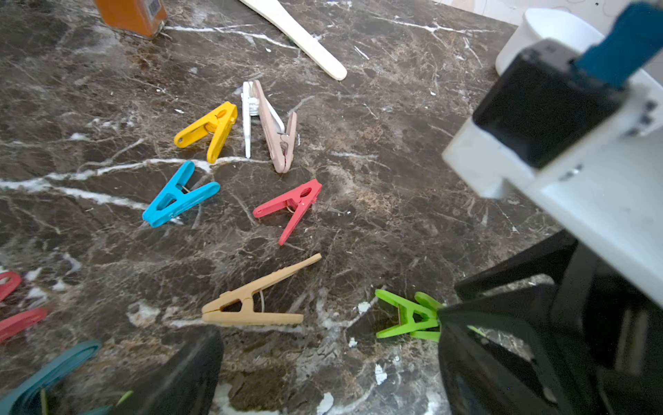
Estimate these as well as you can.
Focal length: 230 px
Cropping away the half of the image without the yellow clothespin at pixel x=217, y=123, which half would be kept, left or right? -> Left.
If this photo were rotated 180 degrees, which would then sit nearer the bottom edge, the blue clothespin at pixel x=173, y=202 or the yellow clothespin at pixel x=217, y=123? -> The yellow clothespin.
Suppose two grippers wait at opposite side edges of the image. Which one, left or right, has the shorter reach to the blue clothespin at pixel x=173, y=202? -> Left.
